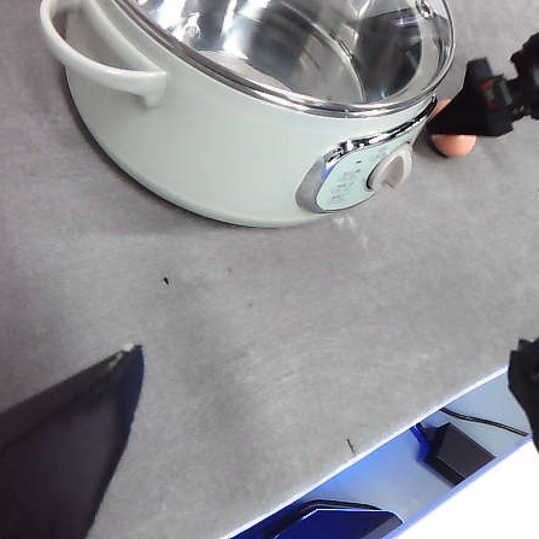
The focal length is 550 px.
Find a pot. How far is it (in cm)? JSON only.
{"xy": [261, 89], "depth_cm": 27.9}
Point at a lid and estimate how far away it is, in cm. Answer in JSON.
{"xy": [327, 37], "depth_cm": 46.5}
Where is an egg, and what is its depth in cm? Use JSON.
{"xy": [453, 146], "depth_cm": 52.3}
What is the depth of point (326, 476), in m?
0.337
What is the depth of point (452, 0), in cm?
68.9
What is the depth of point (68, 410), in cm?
9.8
